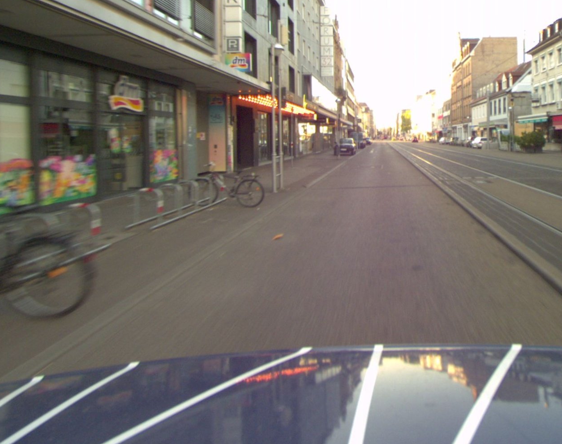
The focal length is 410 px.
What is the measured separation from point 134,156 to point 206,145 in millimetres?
3968

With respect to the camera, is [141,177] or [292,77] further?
[292,77]

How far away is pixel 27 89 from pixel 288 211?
5500mm

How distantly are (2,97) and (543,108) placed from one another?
41.7 m

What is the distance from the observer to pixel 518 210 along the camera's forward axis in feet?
25.1

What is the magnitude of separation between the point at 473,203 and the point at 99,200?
28.0 ft

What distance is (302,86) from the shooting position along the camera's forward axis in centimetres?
3230

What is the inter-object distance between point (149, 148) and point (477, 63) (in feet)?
227

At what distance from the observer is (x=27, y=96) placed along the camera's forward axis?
28.2 ft

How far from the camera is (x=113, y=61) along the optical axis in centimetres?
1016

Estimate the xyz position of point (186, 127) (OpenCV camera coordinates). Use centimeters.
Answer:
(-303, -320, 1446)

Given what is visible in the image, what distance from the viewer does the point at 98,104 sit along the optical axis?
36.1 feet

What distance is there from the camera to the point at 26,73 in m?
8.48

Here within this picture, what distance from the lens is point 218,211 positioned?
10.2 m

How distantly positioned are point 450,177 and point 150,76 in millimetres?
10385

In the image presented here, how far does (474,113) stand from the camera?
65.0 m

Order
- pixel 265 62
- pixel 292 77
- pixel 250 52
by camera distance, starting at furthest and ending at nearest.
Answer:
pixel 292 77
pixel 265 62
pixel 250 52

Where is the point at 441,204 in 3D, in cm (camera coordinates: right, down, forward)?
(385, -34, 930)

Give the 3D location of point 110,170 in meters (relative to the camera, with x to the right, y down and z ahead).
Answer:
(-5.32, -1.82, 14.98)

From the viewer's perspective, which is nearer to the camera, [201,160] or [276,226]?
[276,226]

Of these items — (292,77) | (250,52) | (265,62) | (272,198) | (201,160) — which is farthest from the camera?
(292,77)

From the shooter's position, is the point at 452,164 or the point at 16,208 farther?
the point at 452,164

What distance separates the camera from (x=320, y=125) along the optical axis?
41932 mm
